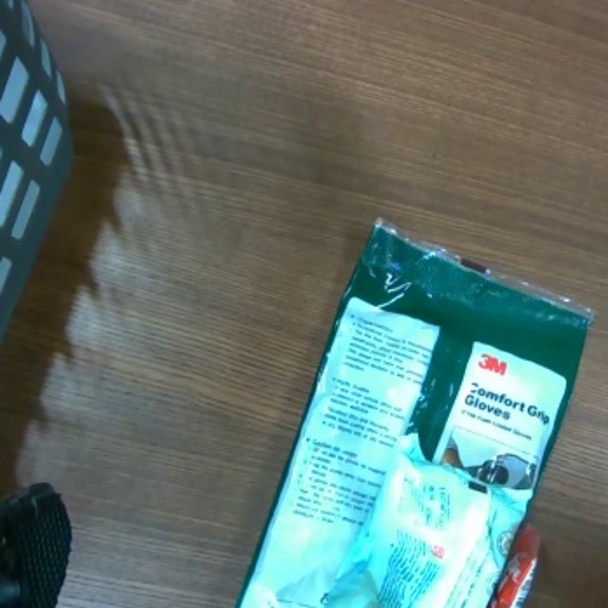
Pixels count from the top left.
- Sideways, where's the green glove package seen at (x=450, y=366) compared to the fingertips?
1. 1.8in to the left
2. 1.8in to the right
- 2. 1.8in to the right
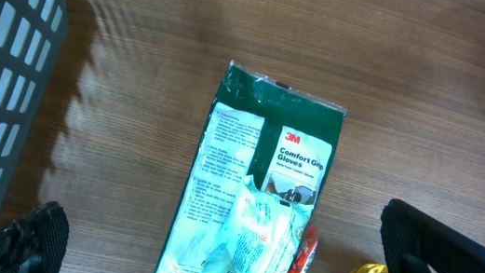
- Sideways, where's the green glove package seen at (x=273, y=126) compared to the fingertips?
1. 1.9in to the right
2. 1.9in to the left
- 1. 1.9in to the right
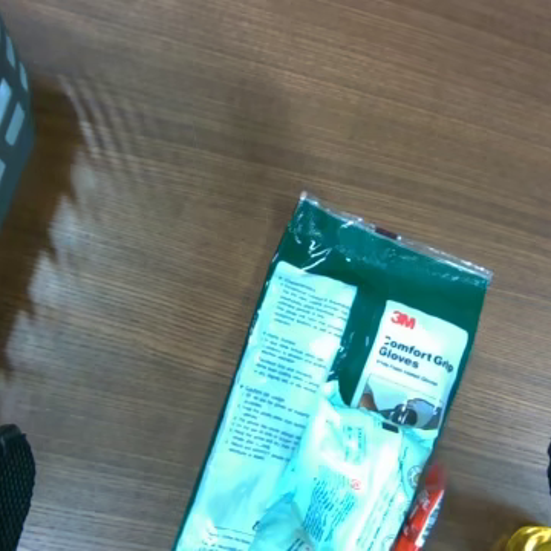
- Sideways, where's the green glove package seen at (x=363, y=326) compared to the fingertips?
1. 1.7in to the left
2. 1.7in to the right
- 2. 1.7in to the right
